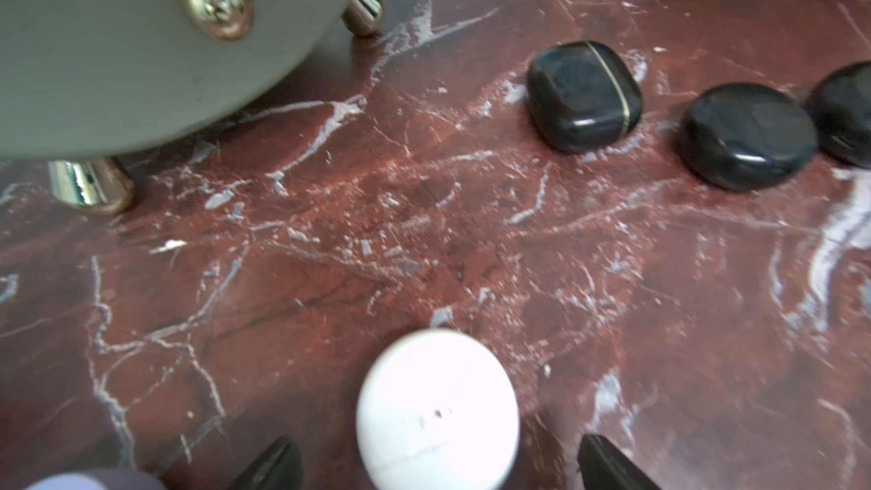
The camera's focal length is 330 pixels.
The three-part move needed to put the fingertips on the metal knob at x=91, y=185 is 14.3cm to the left, 5.3cm up and 7.2cm forward.
